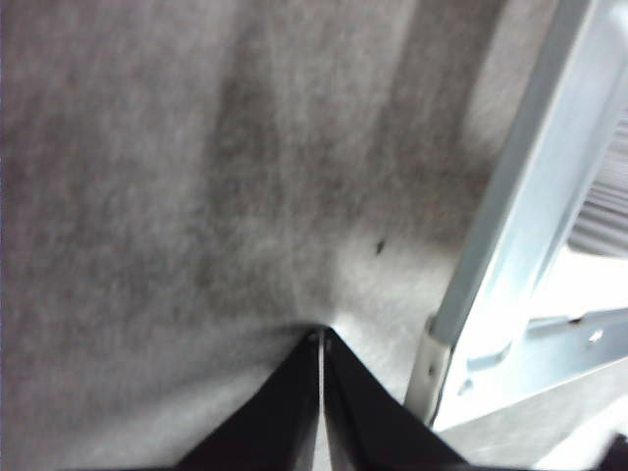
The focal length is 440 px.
1. For the log: distance between the point at (189, 214) and the point at (417, 182)? Measure in inches. Number only.
2.5
2. Compute the norm of the vector from the point at (534, 239) to the point at (130, 453). Measure in inches. Number only.
3.9
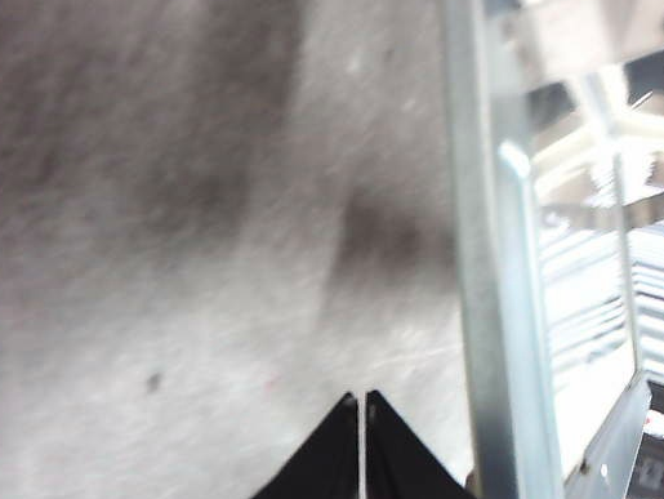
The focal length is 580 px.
3. For the log: distance between the point at (62, 56) and the point at (215, 10)? Measure in inches. Number only.
1.5
4. Compute the norm of the vector from the point at (57, 81) to the point at (258, 21). Measure in inches. Number only.
2.1
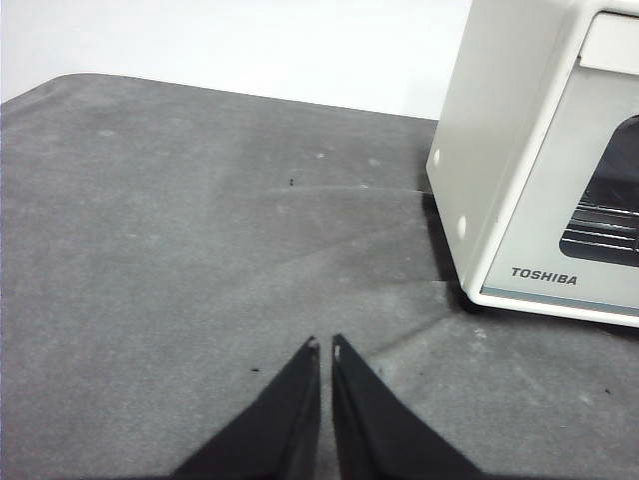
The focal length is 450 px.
5. For the log: distance between the point at (286, 252) and the point at (465, 463)? Measure in inches. Number only.
11.8
6. Compute the norm of the vector from the point at (3, 156) to the point at (112, 383). Measure in inches. Number only.
12.4
